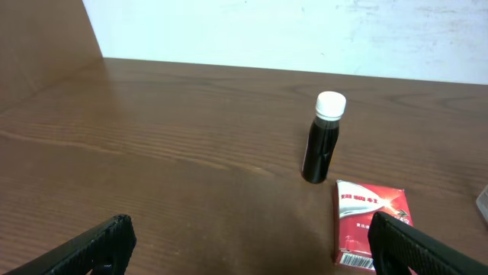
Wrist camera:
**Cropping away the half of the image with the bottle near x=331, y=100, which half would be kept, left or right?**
Left

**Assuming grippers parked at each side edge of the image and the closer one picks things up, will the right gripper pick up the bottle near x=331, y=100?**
Yes

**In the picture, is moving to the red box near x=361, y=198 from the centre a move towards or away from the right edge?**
Towards

